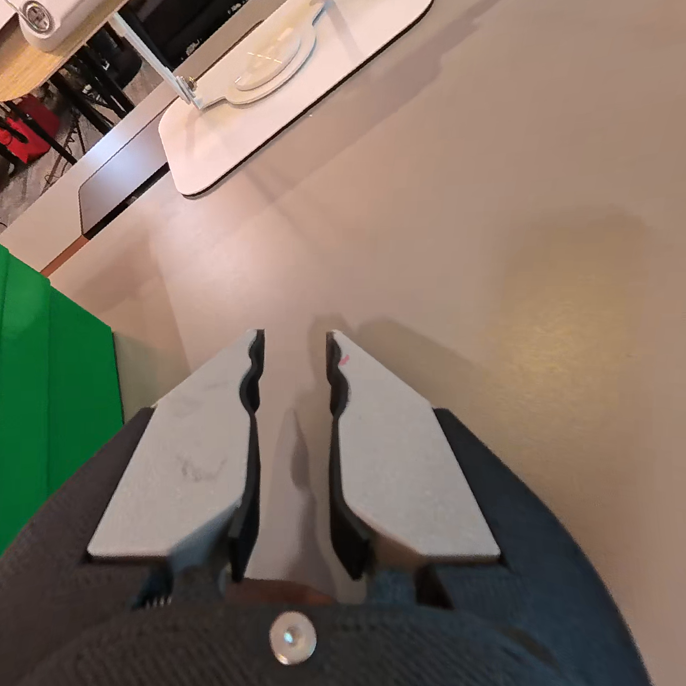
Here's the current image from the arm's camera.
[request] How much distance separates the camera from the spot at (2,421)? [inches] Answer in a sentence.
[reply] The distance between the lens and the spot at (2,421) is 5.4 in.
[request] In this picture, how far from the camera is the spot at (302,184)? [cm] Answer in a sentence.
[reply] The estimated depth of the spot at (302,184) from the camera is 25.0 cm.
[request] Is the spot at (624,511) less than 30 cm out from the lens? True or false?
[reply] True.
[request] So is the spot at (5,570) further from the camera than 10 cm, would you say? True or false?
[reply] False.
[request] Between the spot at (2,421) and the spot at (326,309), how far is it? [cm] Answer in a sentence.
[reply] Taking depth into account, the spot at (326,309) and the spot at (2,421) are 14.8 cm apart.
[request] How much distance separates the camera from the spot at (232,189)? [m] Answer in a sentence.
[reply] Relative to the camera, the spot at (232,189) sits at a depth of 0.279 m.
